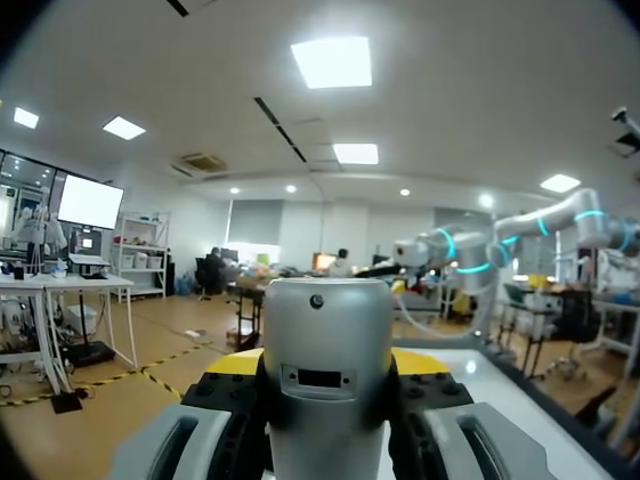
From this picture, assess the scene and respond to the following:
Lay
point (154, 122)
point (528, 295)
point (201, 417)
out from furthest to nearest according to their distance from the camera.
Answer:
1. point (528, 295)
2. point (154, 122)
3. point (201, 417)

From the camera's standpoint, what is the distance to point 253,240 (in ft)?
17.639

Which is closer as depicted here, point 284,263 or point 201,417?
point 201,417

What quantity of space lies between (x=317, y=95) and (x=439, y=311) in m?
2.265

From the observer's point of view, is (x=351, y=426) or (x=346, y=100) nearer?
(x=351, y=426)

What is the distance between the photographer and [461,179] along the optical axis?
11.822 feet

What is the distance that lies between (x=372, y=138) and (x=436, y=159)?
3.494 ft

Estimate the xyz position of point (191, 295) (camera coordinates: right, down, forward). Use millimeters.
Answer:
(-2792, 1178, 4596)

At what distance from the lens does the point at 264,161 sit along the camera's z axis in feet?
12.626

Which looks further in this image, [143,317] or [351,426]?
[143,317]

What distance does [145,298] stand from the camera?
355.3 cm

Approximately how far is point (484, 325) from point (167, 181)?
5868mm

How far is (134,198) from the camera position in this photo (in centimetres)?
361.5

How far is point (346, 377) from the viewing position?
0.230 ft

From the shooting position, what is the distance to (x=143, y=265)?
359.2 centimetres

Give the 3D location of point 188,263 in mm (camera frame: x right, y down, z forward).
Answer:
(-2960, 517, 4868)

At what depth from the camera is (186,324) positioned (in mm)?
2798

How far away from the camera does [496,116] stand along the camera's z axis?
182.9 centimetres

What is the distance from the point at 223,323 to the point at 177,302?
1.372m

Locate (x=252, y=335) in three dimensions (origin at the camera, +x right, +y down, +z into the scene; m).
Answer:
(-0.770, 1.074, 2.510)

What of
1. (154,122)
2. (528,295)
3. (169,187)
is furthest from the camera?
(169,187)

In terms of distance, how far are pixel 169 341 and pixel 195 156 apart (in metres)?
2.965

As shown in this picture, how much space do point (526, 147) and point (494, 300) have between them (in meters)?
2.059
